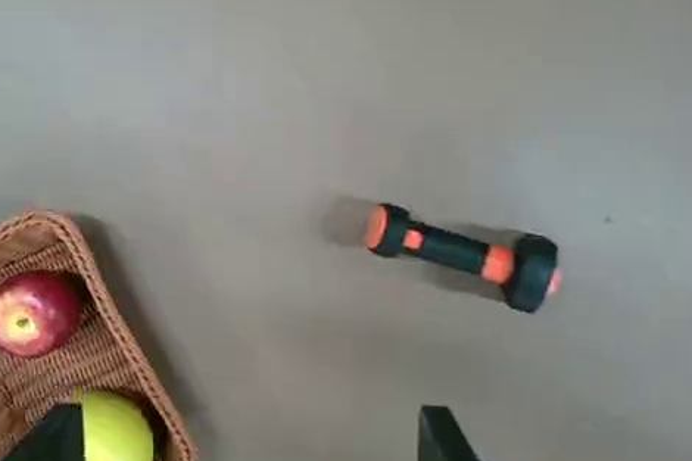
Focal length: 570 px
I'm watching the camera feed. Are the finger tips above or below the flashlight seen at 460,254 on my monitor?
Below.
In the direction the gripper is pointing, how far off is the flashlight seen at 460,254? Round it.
36 centimeters.
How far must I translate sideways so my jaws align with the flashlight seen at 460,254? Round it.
Right by 16 centimeters.
